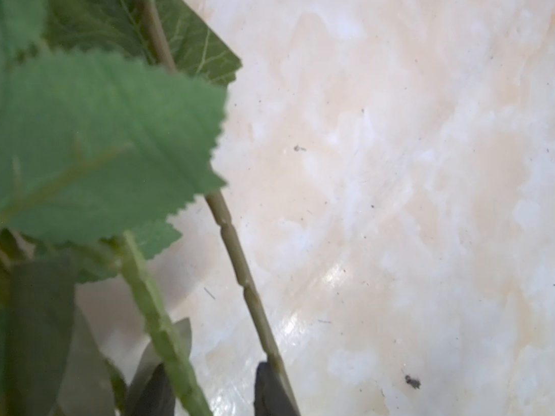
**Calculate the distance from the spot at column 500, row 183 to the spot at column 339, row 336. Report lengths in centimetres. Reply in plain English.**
The estimated distance from the spot at column 339, row 336 to the spot at column 500, row 183 is 11.8 centimetres.

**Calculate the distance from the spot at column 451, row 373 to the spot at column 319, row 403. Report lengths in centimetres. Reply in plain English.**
The estimated distance from the spot at column 319, row 403 to the spot at column 451, row 373 is 7.6 centimetres.

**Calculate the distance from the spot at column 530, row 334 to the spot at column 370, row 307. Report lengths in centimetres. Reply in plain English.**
The estimated distance from the spot at column 370, row 307 to the spot at column 530, row 334 is 11.2 centimetres.

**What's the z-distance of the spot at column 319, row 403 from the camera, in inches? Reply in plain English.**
In camera coordinates, the spot at column 319, row 403 has a depth of 5.9 inches.

